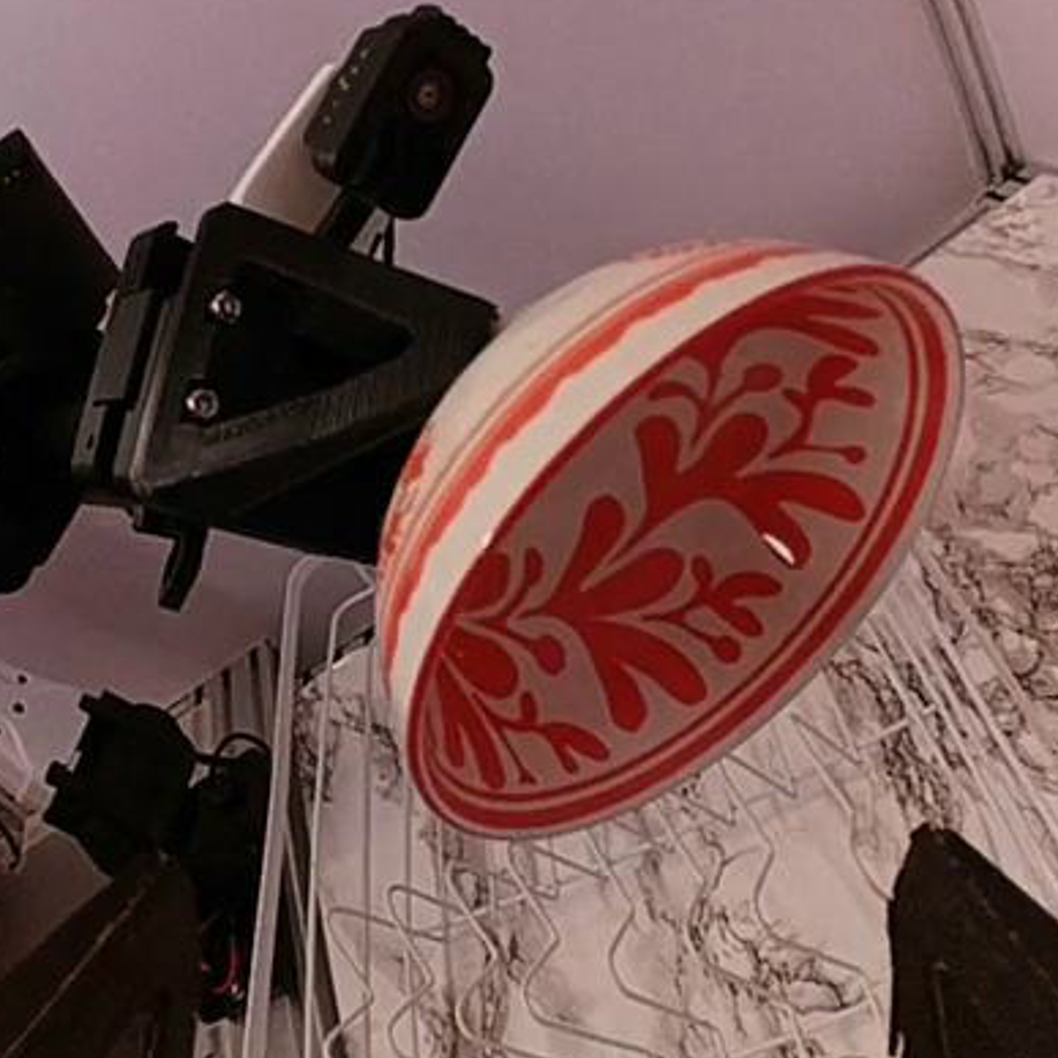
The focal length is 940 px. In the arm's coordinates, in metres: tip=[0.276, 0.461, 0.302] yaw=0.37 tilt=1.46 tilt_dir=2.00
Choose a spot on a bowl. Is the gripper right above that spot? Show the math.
Bowl: at (669, 486)
Where the gripper would land: below the image
Offset right in the image ≈ 0.018 m
Offset up in the image ≈ 0.092 m
Image right, in the arm's axes = (cos(yaw), sin(yaw)) = (cos(0.37), sin(0.37)) = (0.932, 0.362)
Image up, in the arm's axes = (-sin(yaw), cos(yaw)) = (-0.362, 0.932)
Move = offset right · image right + offset up · image up = 0.018 · (0.932, 0.362) + 0.092 · (-0.362, 0.932) = (-0.017, 0.092) m
New position = tip + move = (0.276, 0.461) + (-0.017, 0.092) = (0.259, 0.553) m
Length of the move = √((-0.017)² + 0.092²) = 0.094 m
Lined up (within 0.02 m)? 0.094 ≥ 0.02, so no
